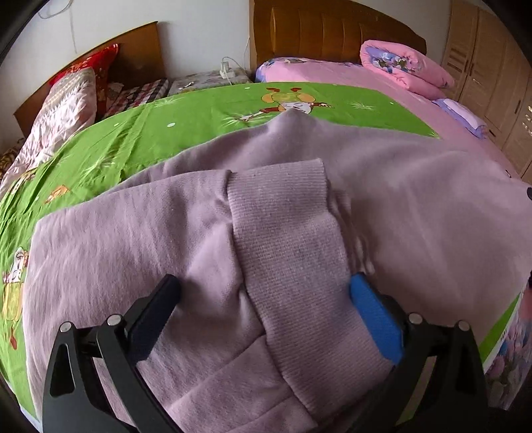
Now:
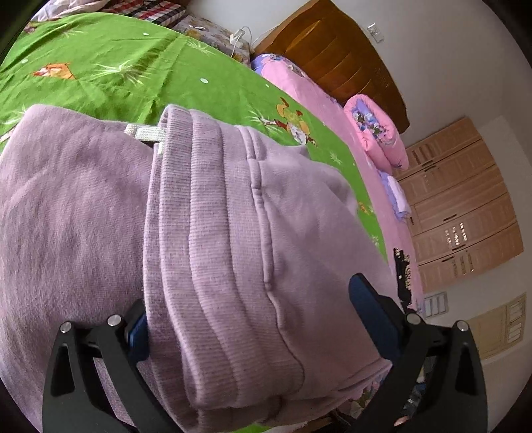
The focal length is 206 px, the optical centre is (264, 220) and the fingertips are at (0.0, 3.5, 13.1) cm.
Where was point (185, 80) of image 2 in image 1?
[151, 136]
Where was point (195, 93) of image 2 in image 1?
[161, 139]
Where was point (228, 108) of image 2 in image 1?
[198, 130]
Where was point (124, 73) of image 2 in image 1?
[100, 164]
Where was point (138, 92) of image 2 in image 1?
[111, 171]
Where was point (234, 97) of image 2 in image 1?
[205, 117]
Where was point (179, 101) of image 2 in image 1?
[146, 155]
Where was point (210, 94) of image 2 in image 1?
[178, 130]
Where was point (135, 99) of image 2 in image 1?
[108, 178]
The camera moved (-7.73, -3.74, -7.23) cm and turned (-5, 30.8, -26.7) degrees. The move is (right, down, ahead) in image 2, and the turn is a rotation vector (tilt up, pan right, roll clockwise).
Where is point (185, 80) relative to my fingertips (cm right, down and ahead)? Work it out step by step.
Same point in image 1: (151, 136)
Lens distortion: significant, but it mostly cancels in the depth
Without the rotation = (151, 136) rotated by (5, -30.8, 26.7) degrees = (19, -53)
Shift in x = 19 - 185 = -166 px
Pixels from centre = 19 - 264 = -245 px
Depth = (focal length × move right - pixels from centre × move ahead) / shift = (206 × (-7.73) - (-245) × (-7.23)) / (-166) = (-1592.38 - 1771.35) / (-166) = -3363.73 / (-166) = 20.3 cm
Right of the camera ≈ -10.0 cm
Down from the camera ≈ -17.8 cm
From the fingertips = (right, down, depth) - fingertips = (-10.0, -17.8, 20.3) - (0.0, 3.5, 13.1) = (-10.0, -21.3, 7.2) cm
Would the fingertips close on that exact spot? no
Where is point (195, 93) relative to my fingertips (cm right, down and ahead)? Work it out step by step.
Same point in image 1: (161, 139)
Lens distortion: significant, but it mostly cancels in the depth
Without the rotation = (161, 139) rotated by (5, -30.8, 26.7) degrees = (39, -31)
Shift in x = 39 - 195 = -156 px
Pixels from centre = 39 - 264 = -225 px
Depth = (focal length × move right - pixels from centre × move ahead) / shift = (206 × (-7.73) - (-225) × (-7.23)) / (-156) = (-1592.38 - 1626.75) / (-156) = -3219.13 / (-156) = 20.6 cm
Right of the camera ≈ -8.4 cm
Down from the camera ≈ -15.5 cm
From the fingertips = (right, down, depth) - fingertips = (-8.4, -15.5, 20.6) - (0.0, 3.5, 13.1) = (-8.4, -19.0, 7.5) cm
Would the fingertips close on that exact spot? no
